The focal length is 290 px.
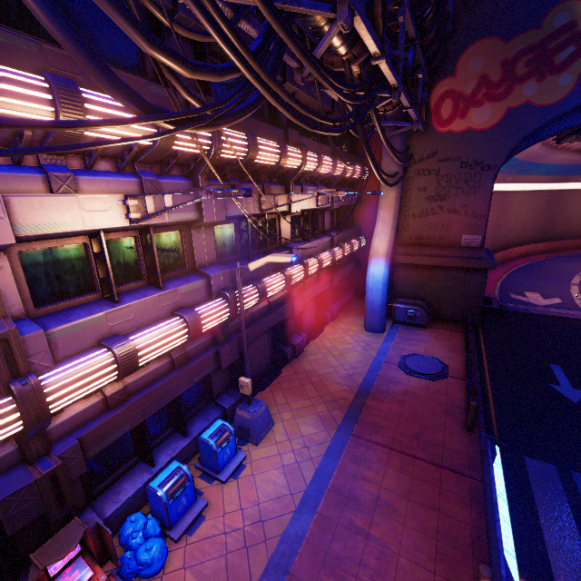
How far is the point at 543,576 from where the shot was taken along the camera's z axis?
19.9ft

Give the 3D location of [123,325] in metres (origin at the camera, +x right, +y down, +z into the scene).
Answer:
(-3.73, 0.78, 6.50)

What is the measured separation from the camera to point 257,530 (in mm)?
6902

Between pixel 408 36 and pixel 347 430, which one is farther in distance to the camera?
pixel 408 36

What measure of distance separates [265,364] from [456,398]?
25.5ft

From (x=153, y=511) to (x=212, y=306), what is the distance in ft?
16.9

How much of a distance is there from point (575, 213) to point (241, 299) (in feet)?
163

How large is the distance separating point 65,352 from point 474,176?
62.1ft

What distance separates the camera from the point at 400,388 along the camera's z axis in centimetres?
1179

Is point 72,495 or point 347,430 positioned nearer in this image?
point 72,495

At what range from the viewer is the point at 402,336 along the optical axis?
53.2 ft

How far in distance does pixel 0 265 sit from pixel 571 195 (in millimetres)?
53071

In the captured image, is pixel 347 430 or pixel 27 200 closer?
pixel 27 200

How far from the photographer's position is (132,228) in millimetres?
6688

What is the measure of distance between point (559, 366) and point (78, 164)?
62.6 feet

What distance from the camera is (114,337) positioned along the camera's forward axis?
244 inches

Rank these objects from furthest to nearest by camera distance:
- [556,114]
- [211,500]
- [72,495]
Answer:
[556,114]
[211,500]
[72,495]

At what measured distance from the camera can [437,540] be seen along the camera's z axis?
21.6 ft

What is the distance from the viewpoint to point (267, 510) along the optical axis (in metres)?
7.34

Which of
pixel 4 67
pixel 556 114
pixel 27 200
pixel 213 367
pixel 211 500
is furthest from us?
pixel 556 114

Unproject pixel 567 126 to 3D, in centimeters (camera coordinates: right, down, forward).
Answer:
(1455, -860, 1524)

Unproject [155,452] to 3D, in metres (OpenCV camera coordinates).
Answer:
(-3.81, 4.58, 8.22)

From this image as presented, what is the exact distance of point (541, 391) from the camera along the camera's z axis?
1162 centimetres
